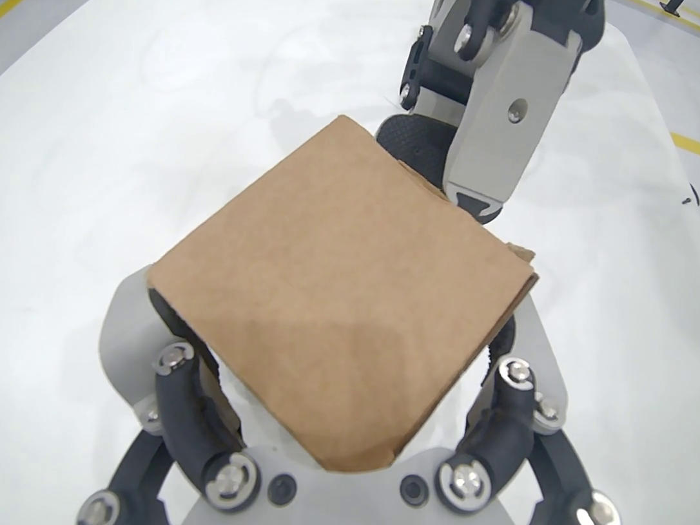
(1) What's the depth to the brown carton?
Solution: 3 in
(2) How broad is the brown carton?
Solution: 3 in
